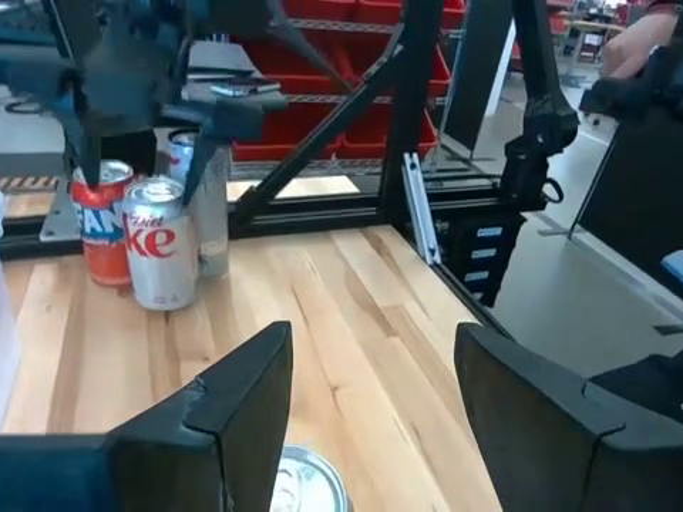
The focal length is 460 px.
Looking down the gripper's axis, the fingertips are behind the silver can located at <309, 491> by 0.052 m.
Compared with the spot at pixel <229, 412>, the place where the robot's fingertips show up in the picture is higher.
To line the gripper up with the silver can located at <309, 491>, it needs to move 0.021 m to the left.
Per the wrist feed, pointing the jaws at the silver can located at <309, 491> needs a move down.
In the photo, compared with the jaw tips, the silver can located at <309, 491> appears lower.
